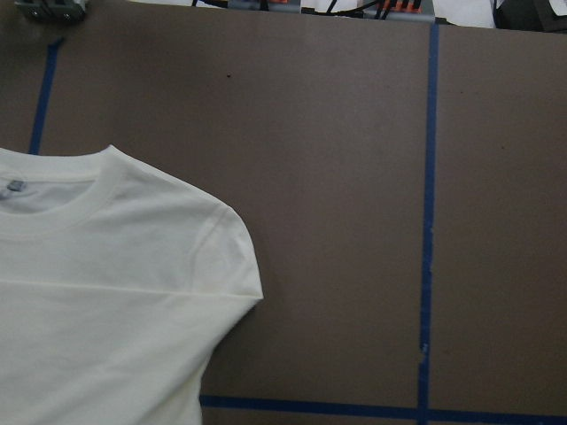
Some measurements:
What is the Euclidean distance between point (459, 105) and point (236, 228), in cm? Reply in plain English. About 26.5 cm.
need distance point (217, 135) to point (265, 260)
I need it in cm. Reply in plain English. Estimated: 13.7 cm.
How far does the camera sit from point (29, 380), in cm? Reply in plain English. About 36.7 cm.
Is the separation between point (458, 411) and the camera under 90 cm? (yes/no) yes
